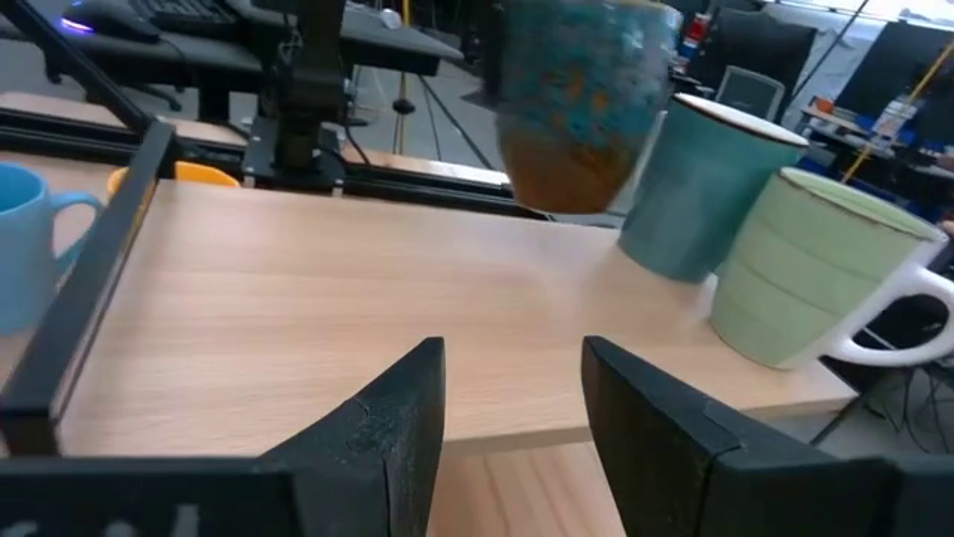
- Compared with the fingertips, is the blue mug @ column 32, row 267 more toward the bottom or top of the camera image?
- top
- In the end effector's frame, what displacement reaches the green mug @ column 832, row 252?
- 6.9 inches right, 0.9 inches down, 5.5 inches forward
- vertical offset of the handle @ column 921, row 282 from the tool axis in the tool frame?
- 1.5 inches down
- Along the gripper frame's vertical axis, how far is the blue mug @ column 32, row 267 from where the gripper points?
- 2.3 inches down
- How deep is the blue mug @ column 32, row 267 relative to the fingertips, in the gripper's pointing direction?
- 8.4 inches
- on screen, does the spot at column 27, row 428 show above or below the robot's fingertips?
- below
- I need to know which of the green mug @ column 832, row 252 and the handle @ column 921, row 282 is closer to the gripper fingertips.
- the green mug
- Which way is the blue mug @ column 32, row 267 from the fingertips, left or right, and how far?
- 12.5 inches left
